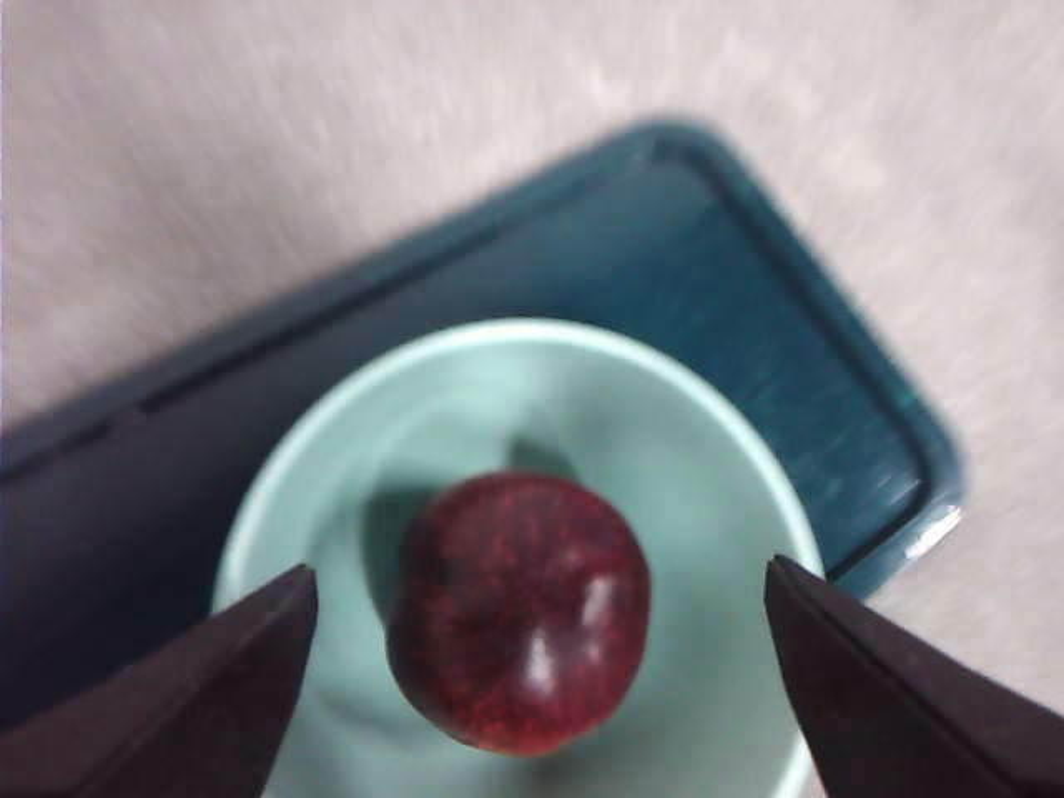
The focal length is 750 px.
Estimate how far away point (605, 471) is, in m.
0.208
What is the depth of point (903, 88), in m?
0.290
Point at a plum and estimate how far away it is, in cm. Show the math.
Location: (519, 610)
Edge pixels: (498, 751), (542, 474)
Span in pixels = √((542 - 498)² + (751 - 474)²) = 280 px
Real span ≈ 5.8 cm
Depth = focal length × real span / span in pixels = 750 × 5.8 / 280 = 15.5 cm
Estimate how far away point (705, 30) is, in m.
0.280
